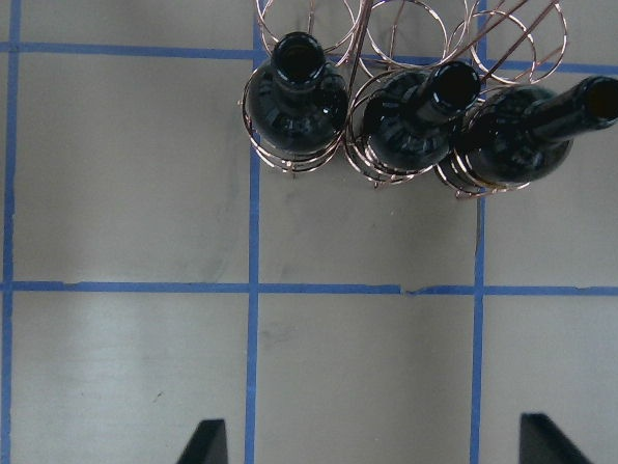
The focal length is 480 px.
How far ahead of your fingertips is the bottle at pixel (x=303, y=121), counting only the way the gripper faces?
Around 178 millimetres forward.

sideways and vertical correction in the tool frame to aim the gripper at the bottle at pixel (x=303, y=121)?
Move the gripper 34 millimetres to the left and 129 millimetres up.

